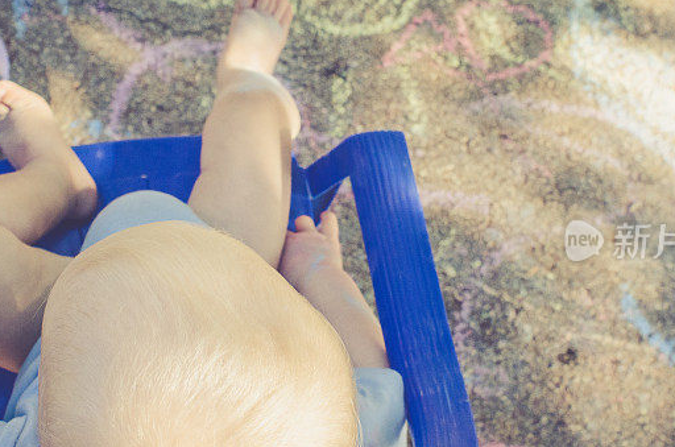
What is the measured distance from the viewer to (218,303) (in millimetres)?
492

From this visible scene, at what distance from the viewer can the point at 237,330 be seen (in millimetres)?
482

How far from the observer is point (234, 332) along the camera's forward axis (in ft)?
1.57

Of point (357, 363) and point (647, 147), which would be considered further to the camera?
point (647, 147)

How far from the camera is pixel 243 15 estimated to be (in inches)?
45.1

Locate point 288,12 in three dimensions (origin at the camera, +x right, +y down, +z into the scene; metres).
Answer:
(-0.08, -0.34, 1.18)

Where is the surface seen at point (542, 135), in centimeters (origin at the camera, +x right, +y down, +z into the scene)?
(35, -15, 126)

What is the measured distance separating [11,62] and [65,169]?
1.41 ft

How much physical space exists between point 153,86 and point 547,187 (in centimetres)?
67

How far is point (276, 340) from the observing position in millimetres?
491

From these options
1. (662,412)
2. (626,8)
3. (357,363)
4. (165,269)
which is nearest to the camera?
(165,269)

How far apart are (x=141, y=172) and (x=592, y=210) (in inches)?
29.4

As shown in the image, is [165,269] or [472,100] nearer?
[165,269]

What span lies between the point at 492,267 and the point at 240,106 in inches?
19.5

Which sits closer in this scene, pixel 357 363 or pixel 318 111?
pixel 357 363

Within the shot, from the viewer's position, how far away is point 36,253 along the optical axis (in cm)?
76

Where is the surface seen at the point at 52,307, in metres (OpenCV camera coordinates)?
(-0.20, 0.06, 0.52)

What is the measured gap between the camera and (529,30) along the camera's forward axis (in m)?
1.32

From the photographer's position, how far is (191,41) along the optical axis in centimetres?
123

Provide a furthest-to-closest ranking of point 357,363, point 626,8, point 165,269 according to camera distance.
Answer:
point 626,8
point 357,363
point 165,269

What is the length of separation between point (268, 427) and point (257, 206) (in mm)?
393

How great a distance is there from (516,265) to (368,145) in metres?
0.50

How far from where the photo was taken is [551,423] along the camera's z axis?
3.62ft
